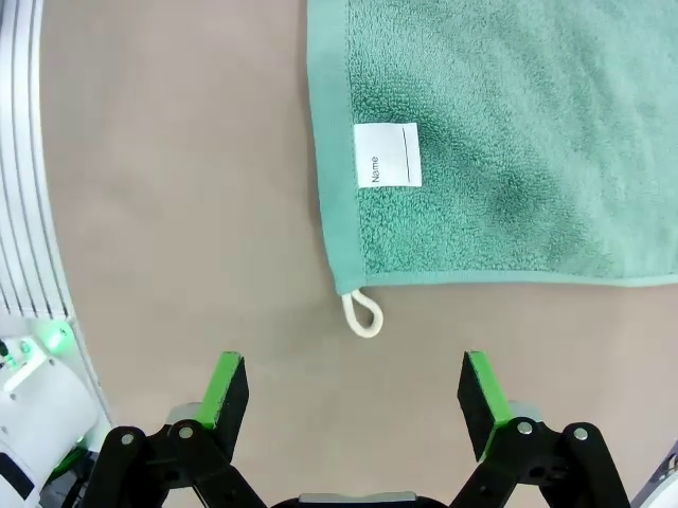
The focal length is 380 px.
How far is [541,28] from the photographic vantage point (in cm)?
15.2

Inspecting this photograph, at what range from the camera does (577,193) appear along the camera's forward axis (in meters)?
0.184

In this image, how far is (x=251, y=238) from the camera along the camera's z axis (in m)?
0.195

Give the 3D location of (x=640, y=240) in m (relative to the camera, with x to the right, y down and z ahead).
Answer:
(0.194, -0.013, 0.195)

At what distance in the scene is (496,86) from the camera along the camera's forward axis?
165mm

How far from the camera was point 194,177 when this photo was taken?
0.182 metres

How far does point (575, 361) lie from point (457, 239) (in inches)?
5.40

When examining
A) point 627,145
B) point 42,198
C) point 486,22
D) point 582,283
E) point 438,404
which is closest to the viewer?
point 486,22

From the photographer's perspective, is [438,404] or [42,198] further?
[42,198]

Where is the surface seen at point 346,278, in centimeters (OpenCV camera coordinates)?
(0.3, 0.9, 19.8)

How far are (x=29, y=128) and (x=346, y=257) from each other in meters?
0.367

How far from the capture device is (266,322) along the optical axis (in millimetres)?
214

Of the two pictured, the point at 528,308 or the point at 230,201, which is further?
the point at 528,308

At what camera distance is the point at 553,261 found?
0.653ft

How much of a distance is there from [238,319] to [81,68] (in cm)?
17.2

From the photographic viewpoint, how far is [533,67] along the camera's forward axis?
160 mm

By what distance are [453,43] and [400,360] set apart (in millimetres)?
177

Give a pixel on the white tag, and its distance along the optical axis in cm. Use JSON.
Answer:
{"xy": [387, 156], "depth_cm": 17.8}
